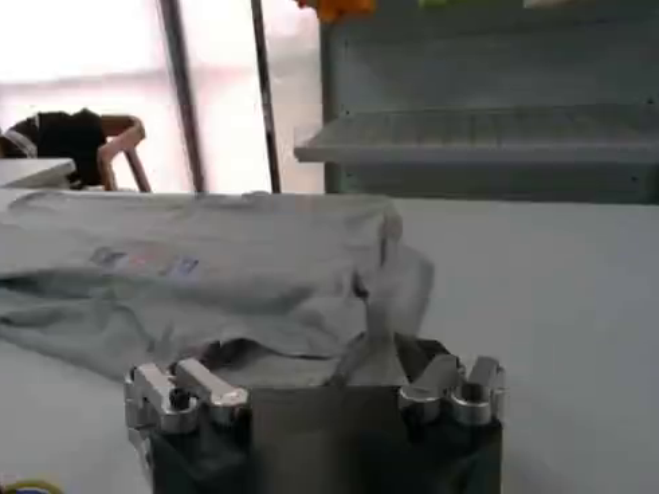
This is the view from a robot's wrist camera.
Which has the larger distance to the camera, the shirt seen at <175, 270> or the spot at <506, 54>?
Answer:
The spot at <506, 54>.
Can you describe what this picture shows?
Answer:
A robot gripper with metal-linked jaws is at a crumpled grey garment on a white table, with a grey shelf unit behind it and a wooden chair near bright windows at the left.
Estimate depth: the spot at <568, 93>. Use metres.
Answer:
Around 1.233 metres.
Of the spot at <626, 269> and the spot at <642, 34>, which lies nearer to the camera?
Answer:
The spot at <626, 269>.
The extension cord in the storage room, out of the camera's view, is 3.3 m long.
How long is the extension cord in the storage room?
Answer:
3.3 m
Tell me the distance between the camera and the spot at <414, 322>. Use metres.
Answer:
Around 0.312 metres.
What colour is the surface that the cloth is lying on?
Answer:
The surface under the cloth is white.
